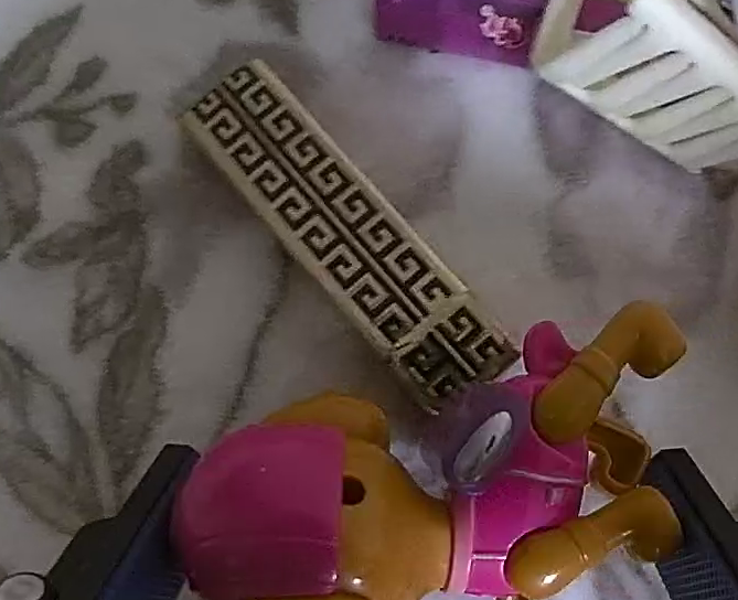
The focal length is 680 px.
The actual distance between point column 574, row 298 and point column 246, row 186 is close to seven centimetres.
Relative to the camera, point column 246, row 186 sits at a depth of thirteen centimetres.
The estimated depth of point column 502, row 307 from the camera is fourteen centimetres.
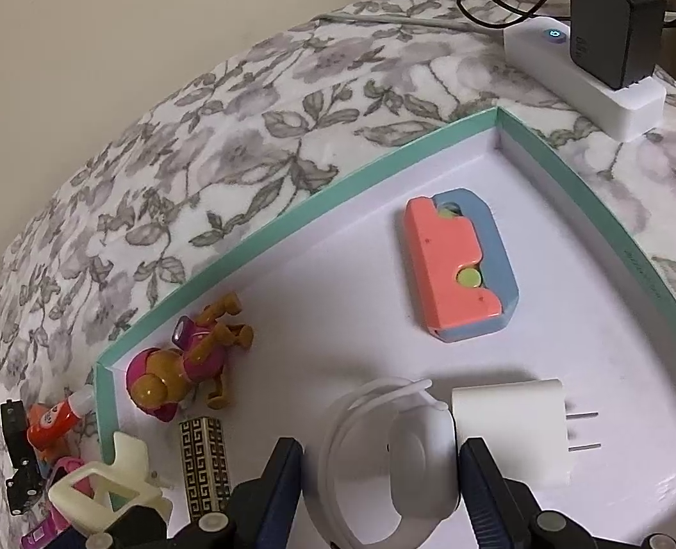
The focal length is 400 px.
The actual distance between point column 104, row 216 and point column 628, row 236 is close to forty-three centimetres.
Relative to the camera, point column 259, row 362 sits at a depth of twenty centimetres.
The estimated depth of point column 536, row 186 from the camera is nineteen centimetres.
